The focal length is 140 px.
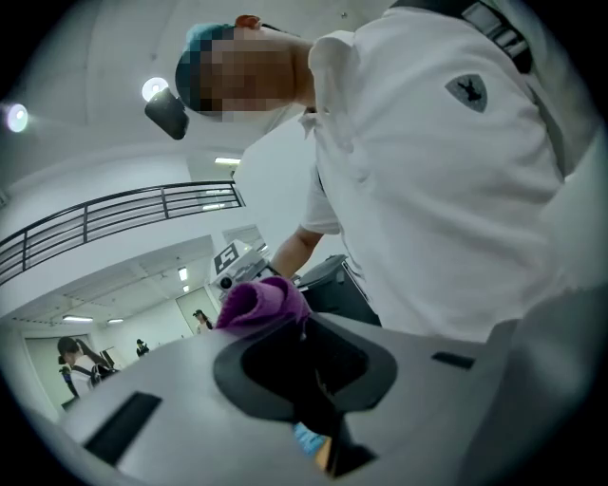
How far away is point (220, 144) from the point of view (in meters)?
3.191

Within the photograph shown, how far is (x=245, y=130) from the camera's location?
11.945 feet

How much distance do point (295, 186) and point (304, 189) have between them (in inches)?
6.46

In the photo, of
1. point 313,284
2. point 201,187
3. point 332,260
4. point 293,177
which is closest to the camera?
point 313,284

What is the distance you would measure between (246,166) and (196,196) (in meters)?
1.157

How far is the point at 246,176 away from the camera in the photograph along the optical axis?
2.664 m

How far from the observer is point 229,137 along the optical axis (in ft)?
10.893

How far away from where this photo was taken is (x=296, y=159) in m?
1.914

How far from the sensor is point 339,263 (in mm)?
1410

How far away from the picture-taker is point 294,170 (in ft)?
6.532

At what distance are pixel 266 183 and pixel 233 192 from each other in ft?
3.673

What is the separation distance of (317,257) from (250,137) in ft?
14.326

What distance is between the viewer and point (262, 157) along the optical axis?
2272 mm

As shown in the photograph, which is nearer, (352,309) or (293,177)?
(352,309)

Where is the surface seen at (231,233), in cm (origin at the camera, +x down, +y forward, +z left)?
(-18.8, 265.0, 138.8)

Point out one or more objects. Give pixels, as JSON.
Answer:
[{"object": "dark calculator", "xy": [316, 398]}]

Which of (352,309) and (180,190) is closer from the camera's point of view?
(352,309)

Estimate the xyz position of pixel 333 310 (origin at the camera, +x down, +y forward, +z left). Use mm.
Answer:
(639, 1247, -297)
